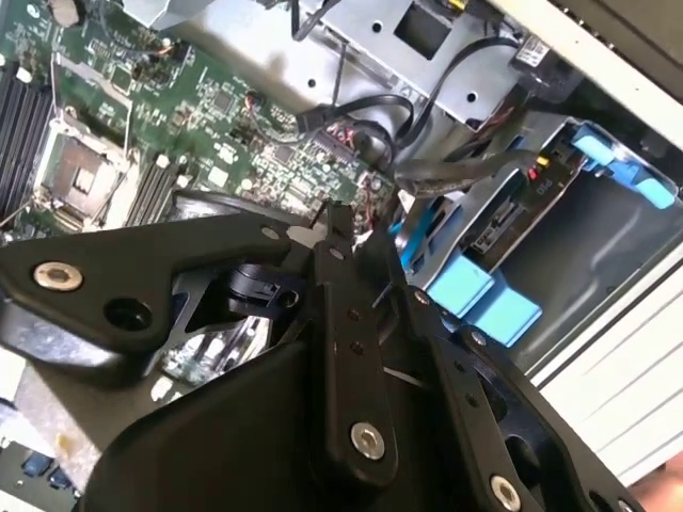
What's the as-the-crow-flies distance from the spot at <245, 272> to the spot at <97, 268> (cm)?
3.4
Is the spot at <572, 321> or is the spot at <233, 480> the farther one from the camera?
spot at <572, 321>
What's the distance to the spot at <422, 414> from the camera position (cm)?
8.2
